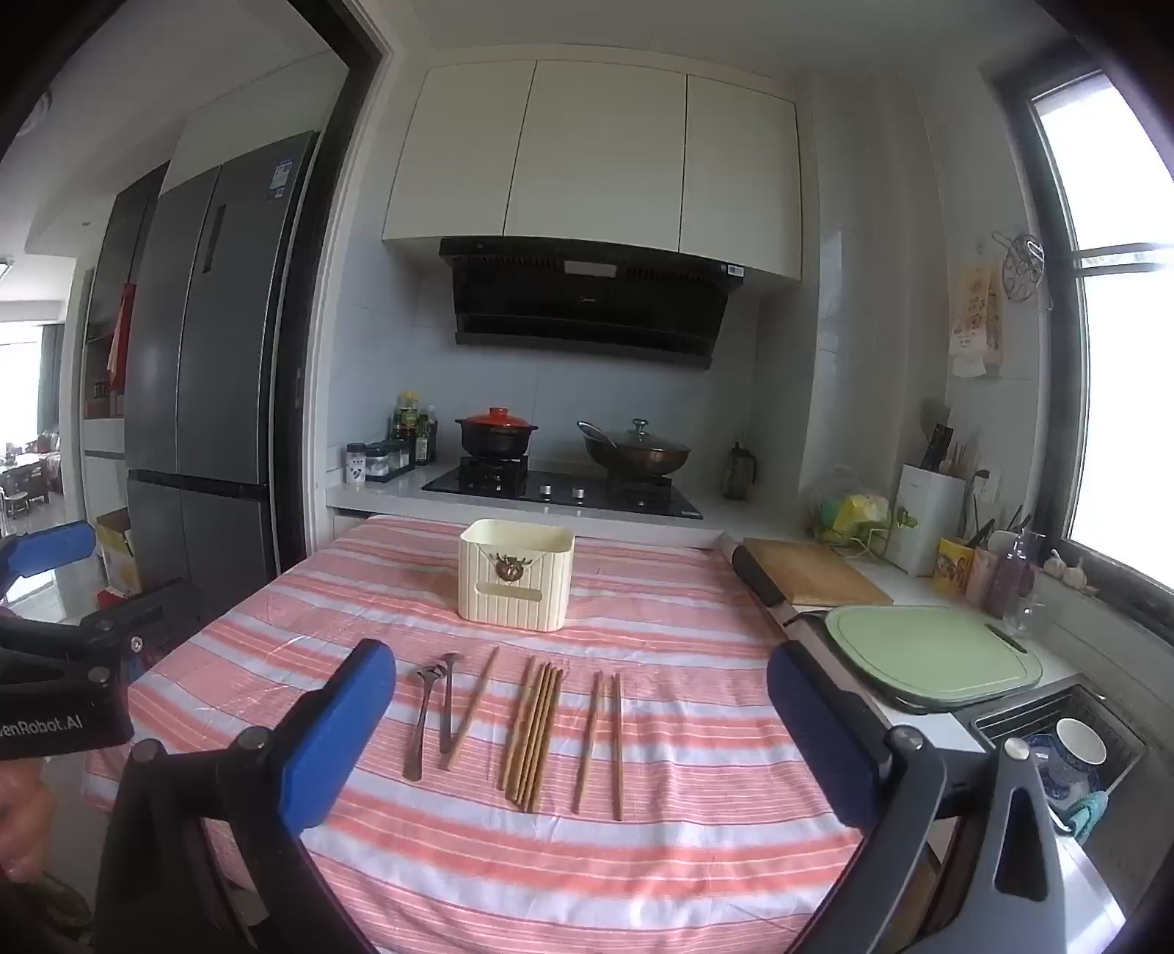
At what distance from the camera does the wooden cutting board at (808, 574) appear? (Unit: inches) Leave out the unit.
29.7
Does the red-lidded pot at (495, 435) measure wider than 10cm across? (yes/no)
Yes
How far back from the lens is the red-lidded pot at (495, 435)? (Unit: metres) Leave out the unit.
1.271
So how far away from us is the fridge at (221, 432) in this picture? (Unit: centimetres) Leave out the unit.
97.6
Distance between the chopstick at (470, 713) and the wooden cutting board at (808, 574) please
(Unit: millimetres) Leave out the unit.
636
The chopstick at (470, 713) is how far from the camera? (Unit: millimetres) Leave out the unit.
435
